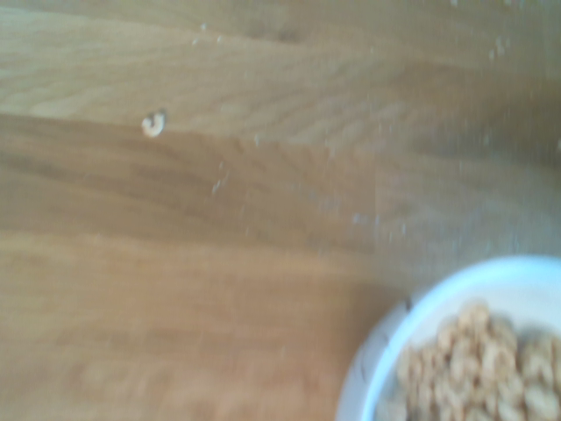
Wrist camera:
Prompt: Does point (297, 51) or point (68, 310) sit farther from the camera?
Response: point (297, 51)

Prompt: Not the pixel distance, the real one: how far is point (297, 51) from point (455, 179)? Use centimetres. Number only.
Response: 10.0

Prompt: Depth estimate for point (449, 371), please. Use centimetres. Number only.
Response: 21.8

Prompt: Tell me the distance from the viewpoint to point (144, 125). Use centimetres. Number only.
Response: 23.8

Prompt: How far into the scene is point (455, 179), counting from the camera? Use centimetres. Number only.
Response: 26.3

